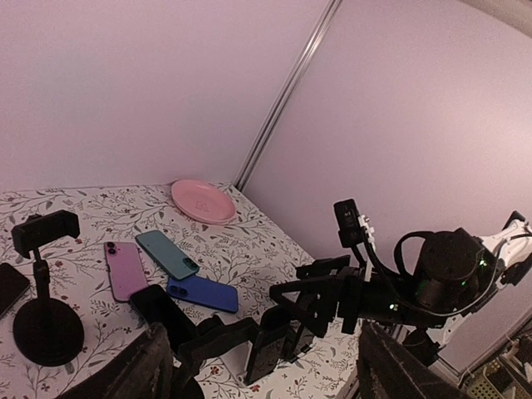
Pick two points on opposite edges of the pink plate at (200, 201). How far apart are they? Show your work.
Real span ≈ 19.5 cm
Opposite edges: (172, 185), (231, 218)
Span in pixels = √((231 - 172)² + (218 - 185)²) = 68 px
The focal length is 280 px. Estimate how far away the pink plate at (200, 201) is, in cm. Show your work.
Depth = focal length × real span / span in pixels = 280 × 19.5 / 68 = 80.3 cm
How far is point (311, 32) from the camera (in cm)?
83.3
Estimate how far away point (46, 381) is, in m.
0.239
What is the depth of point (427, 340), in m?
0.470
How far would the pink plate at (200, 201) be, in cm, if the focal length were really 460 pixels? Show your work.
Depth = focal length × real span / span in pixels = 460 × 19.5 / 68 = 131.9 cm
